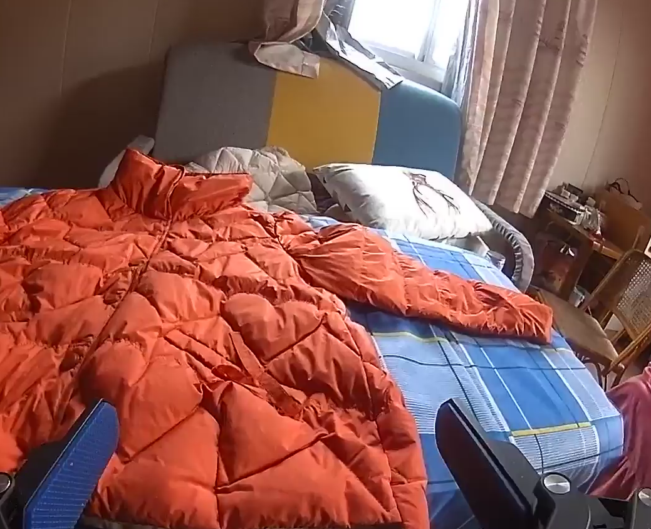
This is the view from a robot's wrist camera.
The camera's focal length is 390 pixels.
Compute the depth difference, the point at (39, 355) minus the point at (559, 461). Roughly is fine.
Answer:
Something like -0.09 meters.
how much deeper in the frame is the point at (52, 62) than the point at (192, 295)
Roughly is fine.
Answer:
0.81 meters more distance.
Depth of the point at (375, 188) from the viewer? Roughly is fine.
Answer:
It's 1.05 meters away.
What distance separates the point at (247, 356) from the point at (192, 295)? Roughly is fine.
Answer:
0.09 meters
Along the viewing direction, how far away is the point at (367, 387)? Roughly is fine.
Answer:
0.31 meters.
